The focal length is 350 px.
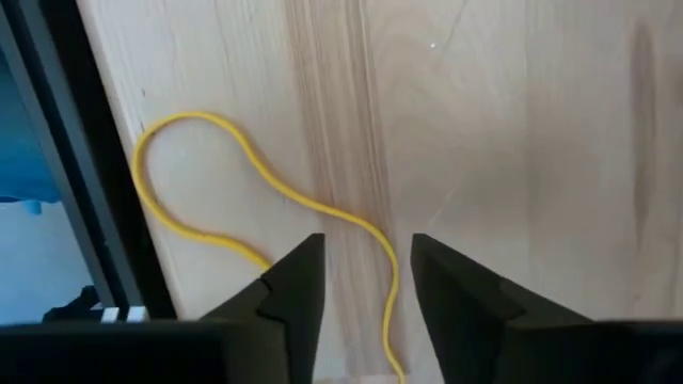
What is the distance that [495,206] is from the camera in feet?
0.393

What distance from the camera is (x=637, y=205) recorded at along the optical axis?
0.377 feet

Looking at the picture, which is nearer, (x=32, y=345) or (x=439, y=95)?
(x=32, y=345)

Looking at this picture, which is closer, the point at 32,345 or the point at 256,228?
the point at 32,345

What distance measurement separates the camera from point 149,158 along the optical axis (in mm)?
130

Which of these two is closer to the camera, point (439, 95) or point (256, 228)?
point (439, 95)

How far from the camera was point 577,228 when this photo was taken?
0.119 m

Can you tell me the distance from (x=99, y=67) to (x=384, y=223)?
11.5cm

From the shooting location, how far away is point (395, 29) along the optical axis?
0.354 ft

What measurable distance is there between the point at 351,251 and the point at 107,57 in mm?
111

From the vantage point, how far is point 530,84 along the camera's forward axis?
108 millimetres

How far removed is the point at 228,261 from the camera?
13.9cm

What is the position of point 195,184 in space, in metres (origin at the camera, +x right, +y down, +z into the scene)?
(-0.054, -0.002, 0.131)

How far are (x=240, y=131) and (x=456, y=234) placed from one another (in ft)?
0.279

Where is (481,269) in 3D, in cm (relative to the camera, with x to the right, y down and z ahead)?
(3.2, 1.8, 7.9)

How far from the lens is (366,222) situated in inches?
4.97

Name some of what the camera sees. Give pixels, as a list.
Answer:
- thin yellow cord (200, 114)

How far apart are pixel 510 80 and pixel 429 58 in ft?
0.087
